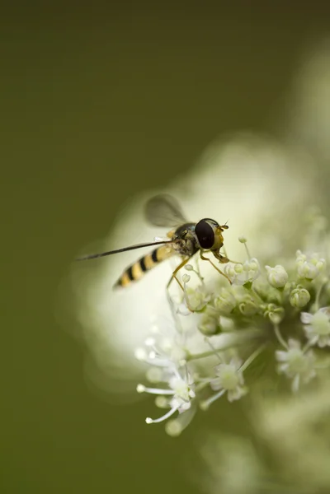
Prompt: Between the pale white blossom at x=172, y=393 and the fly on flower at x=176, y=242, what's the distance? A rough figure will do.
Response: The vector from the pale white blossom at x=172, y=393 to the fly on flower at x=176, y=242 has a length of 1 cm.

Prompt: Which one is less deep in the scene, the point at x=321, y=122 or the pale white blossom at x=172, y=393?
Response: The nearer to the camera, of the point at x=321, y=122 and the pale white blossom at x=172, y=393, is the pale white blossom at x=172, y=393.

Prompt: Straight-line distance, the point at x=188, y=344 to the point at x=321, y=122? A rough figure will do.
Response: The real-world distance between the point at x=188, y=344 and the point at x=321, y=122 is approximately 4 cm.

